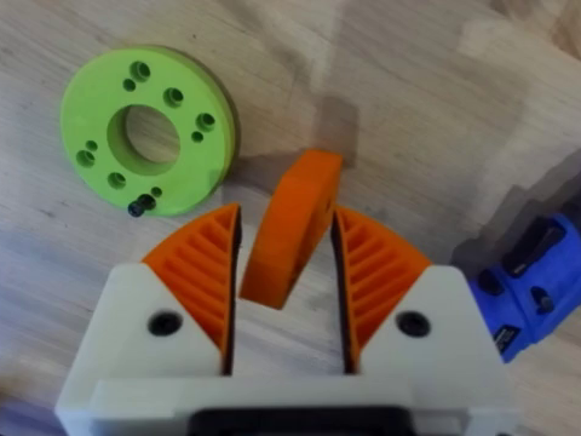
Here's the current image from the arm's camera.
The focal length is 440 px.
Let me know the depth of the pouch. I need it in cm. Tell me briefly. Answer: I can't see the pouch here.
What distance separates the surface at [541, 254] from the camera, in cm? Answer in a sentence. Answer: The camera is separated from the surface at [541, 254] by 24 cm.
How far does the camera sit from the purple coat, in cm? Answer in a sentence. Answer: I'd need a view that shows the purple coat, and this one doesn't.
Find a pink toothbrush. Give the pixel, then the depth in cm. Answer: There isn't a pink toothbrush in this view.
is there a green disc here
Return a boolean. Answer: True
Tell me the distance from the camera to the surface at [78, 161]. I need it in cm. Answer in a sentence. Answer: By my estimate, the surface at [78, 161] is 24 cm from the camera.
